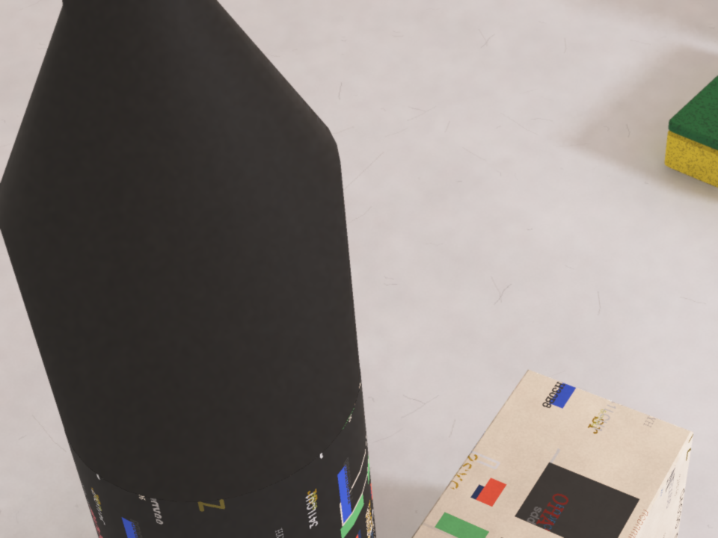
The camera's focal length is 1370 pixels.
1. Estimate how far from the lens the spot at pixel [553, 455] is.
It's about 475 millimetres away.
2. Tell me by how much the spot at pixel [595, 143] is farther from the camera than the spot at pixel [268, 293].
About 395 millimetres.
3. What's the range from the camera to the spot at pixel [318, 299]?
The camera is 348 millimetres from the spot at pixel [318, 299].
4. What's the range from the camera to the spot at pixel [584, 429]?
It's 483 millimetres away.
5. Am I right that the spot at pixel [62, 435] is closer to the camera than the spot at pixel [612, 469], or not? Write 1 for yes and 0 for no.
0
6. Kindly provide the distance between the spot at pixel [612, 469] and the spot at pixel [268, 293].
I'd say 186 millimetres.
7. how far is it the spot at pixel [553, 455] to the spot at pixel [318, 299]
Around 159 millimetres.
